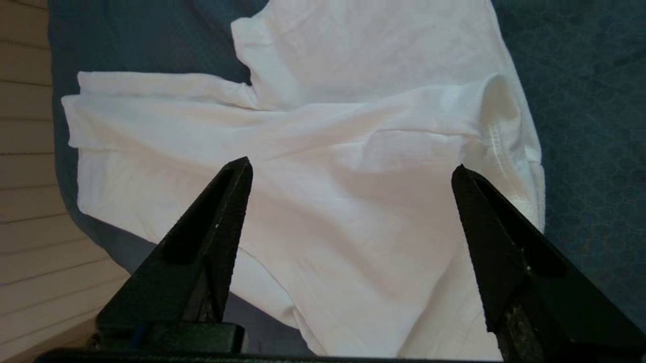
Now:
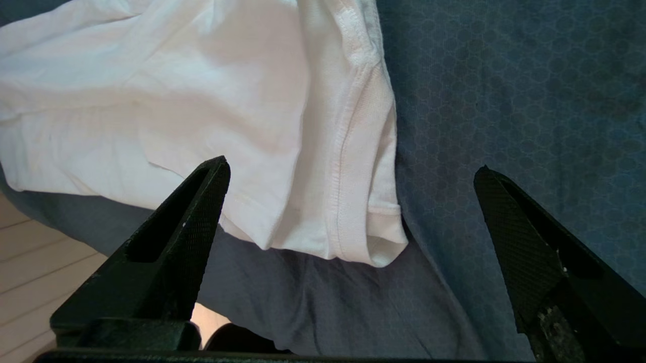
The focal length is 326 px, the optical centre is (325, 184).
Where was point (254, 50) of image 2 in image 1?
[399, 201]
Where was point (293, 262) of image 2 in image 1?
out of view
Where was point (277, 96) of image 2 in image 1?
[413, 252]
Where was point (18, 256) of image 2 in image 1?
[50, 247]
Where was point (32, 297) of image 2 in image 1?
[51, 289]
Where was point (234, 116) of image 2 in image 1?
[356, 251]
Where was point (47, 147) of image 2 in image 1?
[125, 186]
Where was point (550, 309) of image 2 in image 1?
on the gripper
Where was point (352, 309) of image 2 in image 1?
out of view
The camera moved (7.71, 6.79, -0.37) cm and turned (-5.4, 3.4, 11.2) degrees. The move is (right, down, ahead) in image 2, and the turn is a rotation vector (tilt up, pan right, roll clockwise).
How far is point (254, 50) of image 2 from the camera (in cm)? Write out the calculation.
Match in image 1: (399, 201)
Lens distortion: small
Without the rotation = (399, 201) rotated by (5.4, -3.4, -11.2) degrees = (378, 158)
Parallax in x = 378 - 254 = 124 px
Pixels from centre = 378 - 325 = 53 px
Depth = (focal length * move right - pixels from centre * move ahead) / parallax = (326 * 7.71 - 53 * (-0.37)) / 124 = (2513.46 - (-19.61)) / 124 = 2533.07 / 124 = 20.4 cm
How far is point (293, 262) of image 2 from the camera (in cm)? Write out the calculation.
Match in image 1: out of view, so can't triangulate
Depth by eye ~ 27.9 cm
